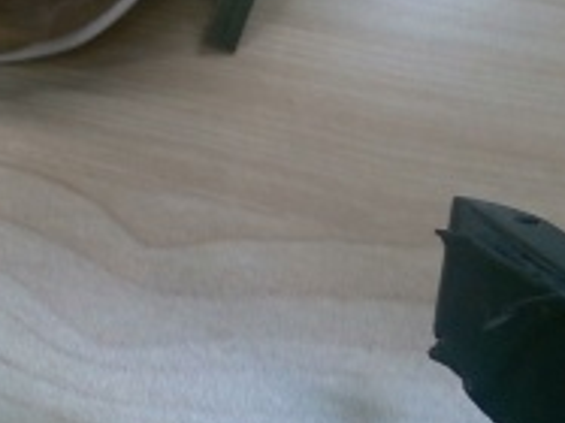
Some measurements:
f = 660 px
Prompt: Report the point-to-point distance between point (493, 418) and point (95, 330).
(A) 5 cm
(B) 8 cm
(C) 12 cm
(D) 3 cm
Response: (B)

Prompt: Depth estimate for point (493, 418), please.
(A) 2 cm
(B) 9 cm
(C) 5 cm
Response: (B)

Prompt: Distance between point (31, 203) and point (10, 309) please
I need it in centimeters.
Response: 3 cm

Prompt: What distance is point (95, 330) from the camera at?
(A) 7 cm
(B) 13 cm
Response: (B)

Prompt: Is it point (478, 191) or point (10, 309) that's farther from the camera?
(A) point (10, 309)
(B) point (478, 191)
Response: (B)

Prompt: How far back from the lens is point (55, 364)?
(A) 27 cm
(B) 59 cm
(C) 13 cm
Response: (C)

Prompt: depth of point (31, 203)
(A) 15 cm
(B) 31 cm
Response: (A)

